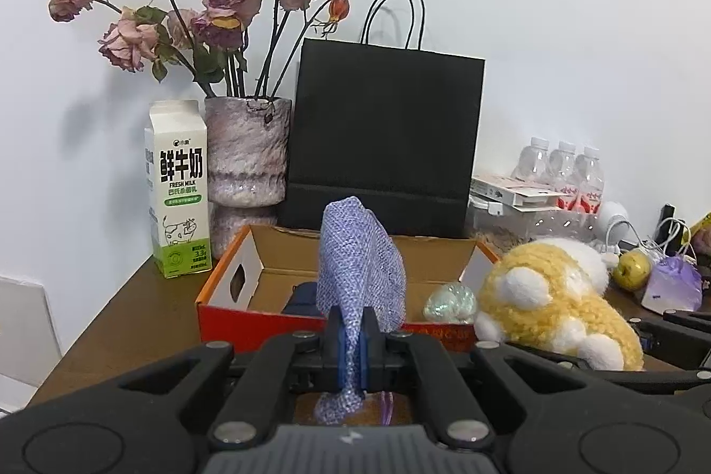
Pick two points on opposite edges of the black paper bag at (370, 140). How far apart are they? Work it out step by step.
True size ≈ 24.8 cm
Edges: (291, 131), (473, 152)
Apparent size = √((473 − 291)² + (152 − 131)²) = 183 px
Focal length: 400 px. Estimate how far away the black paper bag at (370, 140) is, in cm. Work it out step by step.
Distance from the camera = focal length × true size / apparent size = 400 × 24.8 / 183 = 54.2 cm
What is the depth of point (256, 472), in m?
0.05
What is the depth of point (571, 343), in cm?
14.9
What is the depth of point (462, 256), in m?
0.55
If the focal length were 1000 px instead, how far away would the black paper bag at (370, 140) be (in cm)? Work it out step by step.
Distance from the camera = focal length × true size / apparent size = 1000 × 24.8 / 183 = 135.5 cm
